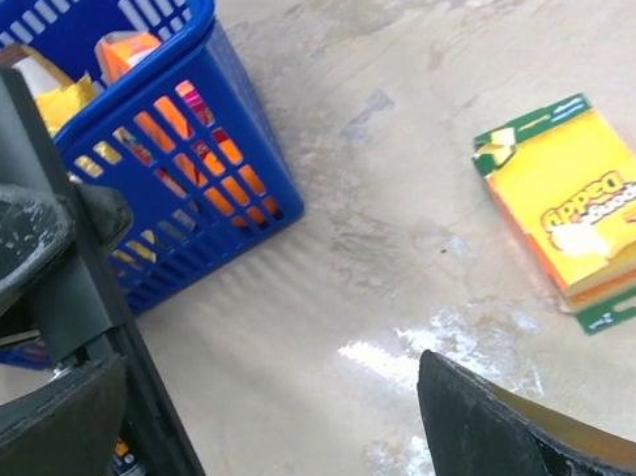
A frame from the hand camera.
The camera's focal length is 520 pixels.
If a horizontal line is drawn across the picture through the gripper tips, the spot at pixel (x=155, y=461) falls below it.
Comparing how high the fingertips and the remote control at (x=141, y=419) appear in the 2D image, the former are higher.
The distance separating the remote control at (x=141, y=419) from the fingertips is 43 mm.
